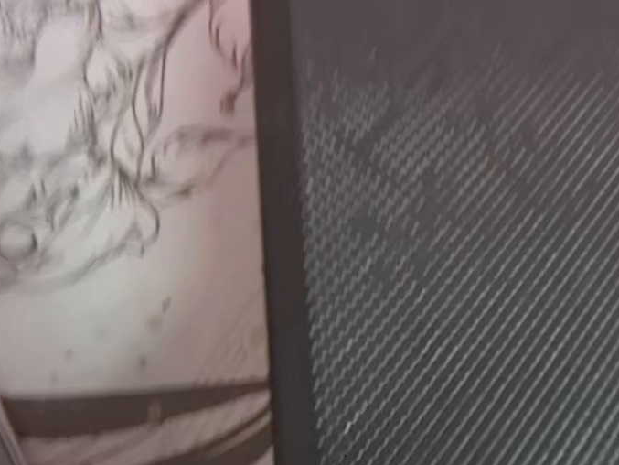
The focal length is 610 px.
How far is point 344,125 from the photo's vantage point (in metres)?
0.119

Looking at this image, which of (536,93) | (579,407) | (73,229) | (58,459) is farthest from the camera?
(73,229)

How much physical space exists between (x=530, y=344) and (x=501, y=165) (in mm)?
33

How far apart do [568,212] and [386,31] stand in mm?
48

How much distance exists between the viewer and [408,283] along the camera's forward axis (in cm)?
10.8

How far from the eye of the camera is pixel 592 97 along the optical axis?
0.120 m

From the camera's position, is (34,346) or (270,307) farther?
(34,346)

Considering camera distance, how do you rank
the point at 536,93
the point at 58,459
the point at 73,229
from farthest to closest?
the point at 73,229, the point at 58,459, the point at 536,93

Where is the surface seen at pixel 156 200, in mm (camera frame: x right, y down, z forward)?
(-37, -6, 186)

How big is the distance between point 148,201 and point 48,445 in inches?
2.44

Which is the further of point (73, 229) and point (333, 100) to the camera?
point (73, 229)

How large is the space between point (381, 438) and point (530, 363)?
0.094 ft

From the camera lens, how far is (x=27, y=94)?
19.8cm

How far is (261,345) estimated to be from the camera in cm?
16.9

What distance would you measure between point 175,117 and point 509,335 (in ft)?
0.400

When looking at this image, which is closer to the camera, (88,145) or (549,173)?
(549,173)

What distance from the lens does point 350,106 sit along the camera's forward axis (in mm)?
121

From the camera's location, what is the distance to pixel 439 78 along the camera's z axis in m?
0.123

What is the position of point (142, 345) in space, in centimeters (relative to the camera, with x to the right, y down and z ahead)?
(-3.9, 2.8, 17.1)

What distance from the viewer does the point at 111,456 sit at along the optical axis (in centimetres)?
16.2

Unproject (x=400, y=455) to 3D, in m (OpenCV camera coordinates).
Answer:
(0.015, 0.034, 0.098)

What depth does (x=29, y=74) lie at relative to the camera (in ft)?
0.657

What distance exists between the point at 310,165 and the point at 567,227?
0.048 m
